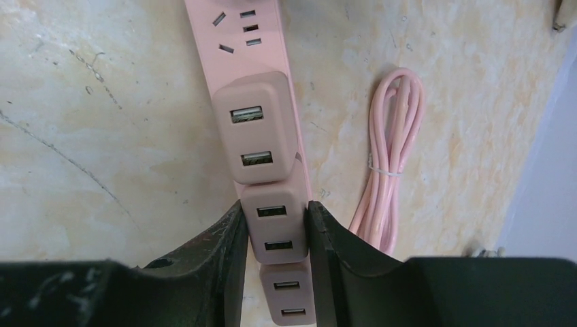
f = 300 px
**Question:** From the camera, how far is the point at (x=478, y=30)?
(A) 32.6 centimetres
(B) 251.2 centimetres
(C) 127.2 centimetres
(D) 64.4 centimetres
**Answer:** A

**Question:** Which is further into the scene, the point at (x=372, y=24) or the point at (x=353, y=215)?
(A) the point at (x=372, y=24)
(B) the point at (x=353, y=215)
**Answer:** B

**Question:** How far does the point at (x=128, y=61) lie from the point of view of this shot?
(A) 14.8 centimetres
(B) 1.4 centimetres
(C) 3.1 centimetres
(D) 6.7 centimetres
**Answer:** A

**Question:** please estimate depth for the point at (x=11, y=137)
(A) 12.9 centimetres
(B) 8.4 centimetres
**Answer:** A

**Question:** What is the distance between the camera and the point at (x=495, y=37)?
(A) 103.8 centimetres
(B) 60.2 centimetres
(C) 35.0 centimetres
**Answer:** C

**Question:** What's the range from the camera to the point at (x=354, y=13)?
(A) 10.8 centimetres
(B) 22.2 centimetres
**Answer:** B

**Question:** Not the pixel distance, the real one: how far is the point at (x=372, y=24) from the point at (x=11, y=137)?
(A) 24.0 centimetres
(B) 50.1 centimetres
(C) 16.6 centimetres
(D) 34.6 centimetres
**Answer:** A

